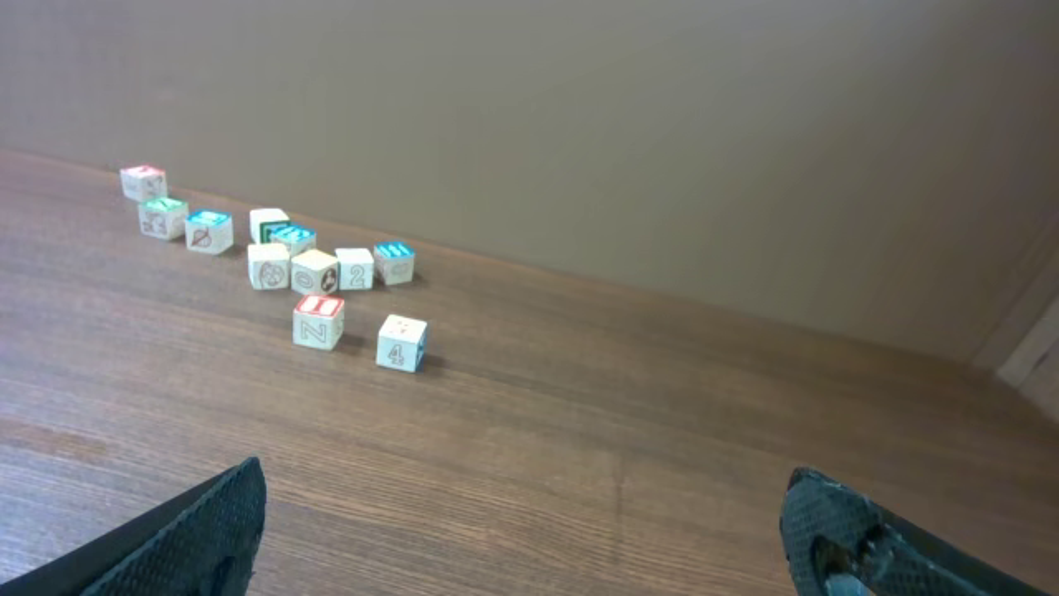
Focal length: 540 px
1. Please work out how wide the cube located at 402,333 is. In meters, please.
0.034 meters.
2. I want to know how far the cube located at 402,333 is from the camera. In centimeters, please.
39.8 centimeters.
